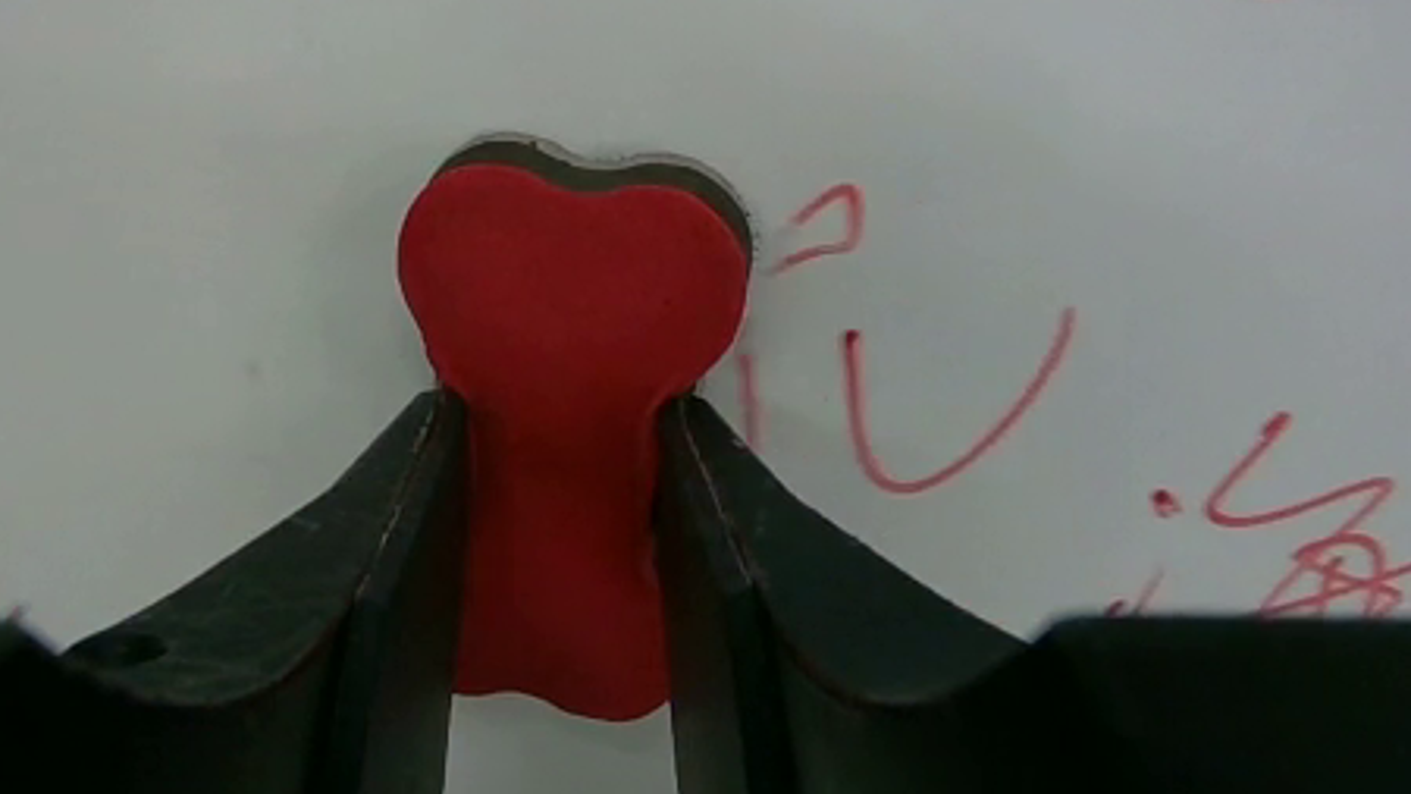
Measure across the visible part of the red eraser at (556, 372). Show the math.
Physical size ≈ 6.4 cm
Edges: (505, 692), (589, 168)
Apparent size = √((589 − 505)² + (692 − 168)²) = 531 px
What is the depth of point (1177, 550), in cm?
17.5
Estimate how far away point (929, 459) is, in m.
0.166
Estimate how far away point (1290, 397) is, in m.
0.166
